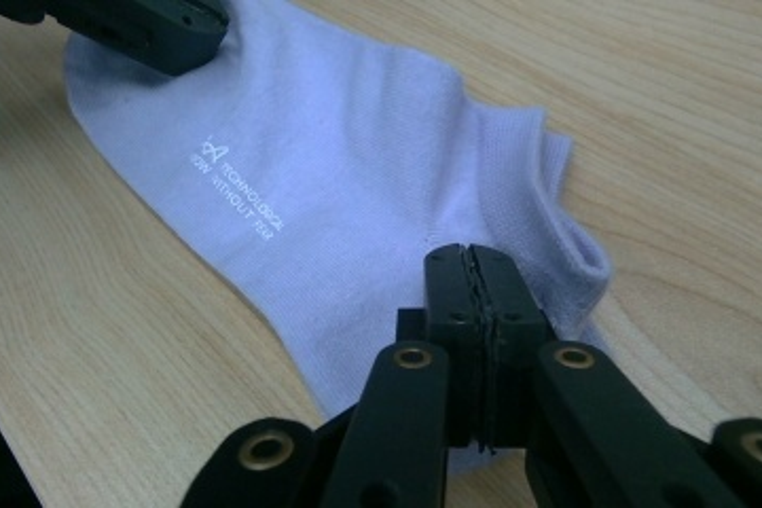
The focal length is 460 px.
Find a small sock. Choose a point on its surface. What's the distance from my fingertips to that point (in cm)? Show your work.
Where the fingertips would meet: at (461, 280), depth: about 11.2 cm
Small sock: at (314, 155), depth: about 12.3 cm
Ahead = object depth - fingertip depth = 12.3 - 11.2 = 1.1 cm
Right of the fingertips: about -3.8 cm
Down from the fingertips: about -3.3 cm
Distance = sqrt(ahead^2 + right^2 + down^2) = sqrt(1.1^2 + (-3.8)^2 + (-3.3)^2) = 5.2 cm
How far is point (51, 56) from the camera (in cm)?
17.8
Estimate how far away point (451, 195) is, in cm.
10.7
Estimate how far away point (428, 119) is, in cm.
11.4
